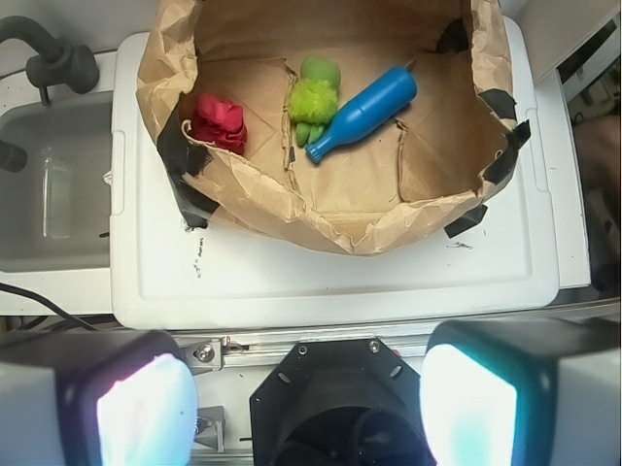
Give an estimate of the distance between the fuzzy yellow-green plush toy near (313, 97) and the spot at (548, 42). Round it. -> 22 cm
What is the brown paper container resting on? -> A white plastic lid or board
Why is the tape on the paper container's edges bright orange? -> The tape on the paper container's edges is actually black, not orange.
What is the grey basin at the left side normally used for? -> It looks like a sink, which is normally used for washing things with water.
